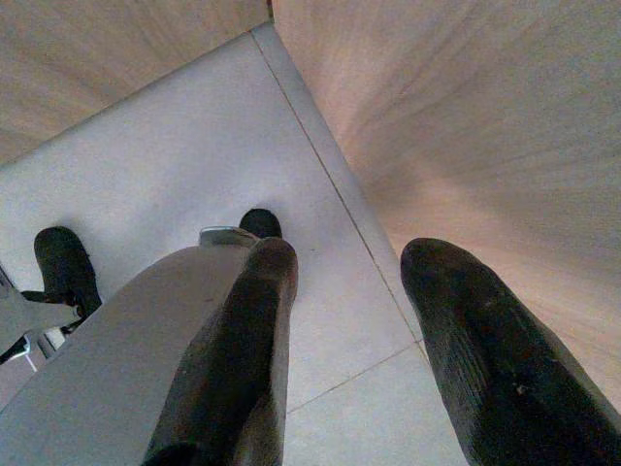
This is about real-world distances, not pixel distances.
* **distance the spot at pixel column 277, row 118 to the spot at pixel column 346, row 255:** 236 mm
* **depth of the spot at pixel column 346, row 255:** 609 mm
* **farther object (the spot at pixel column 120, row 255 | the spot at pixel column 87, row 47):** The spot at pixel column 120, row 255
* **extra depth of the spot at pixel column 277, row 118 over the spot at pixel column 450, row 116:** 377 mm
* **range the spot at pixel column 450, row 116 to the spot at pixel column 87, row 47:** 407 mm
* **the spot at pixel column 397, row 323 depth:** 620 mm
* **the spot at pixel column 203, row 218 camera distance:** 596 mm
